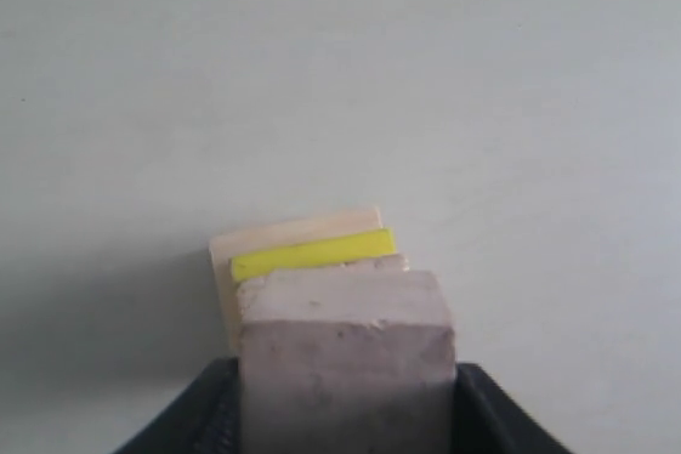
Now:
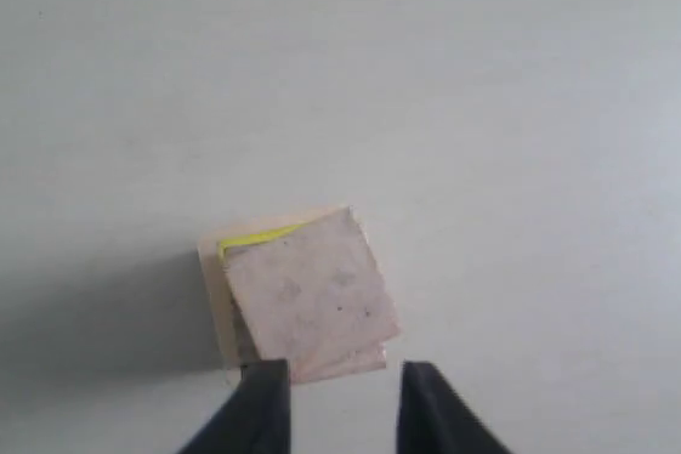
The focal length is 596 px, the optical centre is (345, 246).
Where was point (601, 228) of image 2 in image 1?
[661, 238]
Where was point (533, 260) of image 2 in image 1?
[582, 270]
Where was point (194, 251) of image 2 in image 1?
[207, 252]
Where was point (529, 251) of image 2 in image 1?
[579, 261]
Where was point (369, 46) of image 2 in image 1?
[410, 24]
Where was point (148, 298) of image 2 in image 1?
[158, 296]
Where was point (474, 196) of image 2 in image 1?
[519, 196]
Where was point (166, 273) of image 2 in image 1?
[179, 271]
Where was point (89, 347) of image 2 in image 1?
[94, 348]
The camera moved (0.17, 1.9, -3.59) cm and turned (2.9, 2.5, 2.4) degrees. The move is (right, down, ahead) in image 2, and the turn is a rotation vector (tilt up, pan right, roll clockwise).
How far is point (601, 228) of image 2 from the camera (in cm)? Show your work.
Match in image 1: (661, 238)
Lens distortion: small
With the camera's turn undone = (661, 238) rotated by (-2.9, -2.5, -2.4) degrees = (628, 256)
Parallax in y = 256 - 228 = 28 px
Pixels from centre = 256 - 246 = 10 px
Depth = (focal length × move down - pixels from centre × move ahead) / parallax = (596 × 1.9 - 10 × (-3.59)) / 28 = (1132.4 - (-35.9)) / 28 = 1168.3 / 28 = 41.7 cm
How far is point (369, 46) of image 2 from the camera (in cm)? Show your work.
Match in image 1: (410, 24)
Lens distortion: small
With the camera's turn undone = (410, 24) rotated by (-2.9, -2.5, -2.4) degrees = (374, 57)
Parallax in y = 57 - 46 = 11 px
Pixels from centre = 57 - 246 = -189 px
Depth = (focal length × move down - pixels from centre × move ahead) / parallax = (596 × 1.9 - (-189) × (-3.59)) / 11 = (1132.4 - 678.51) / 11 = 453.89 / 11 = 41.3 cm
